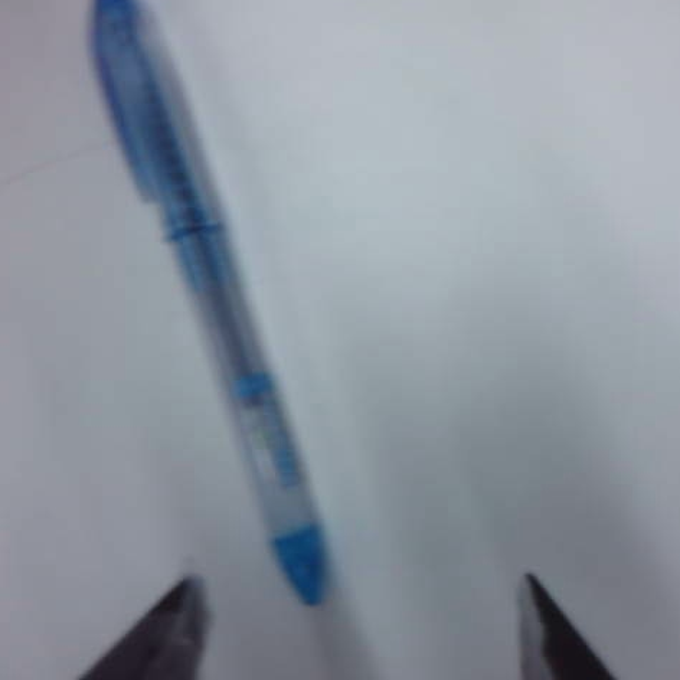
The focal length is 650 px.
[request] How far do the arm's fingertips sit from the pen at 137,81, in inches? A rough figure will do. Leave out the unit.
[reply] 5
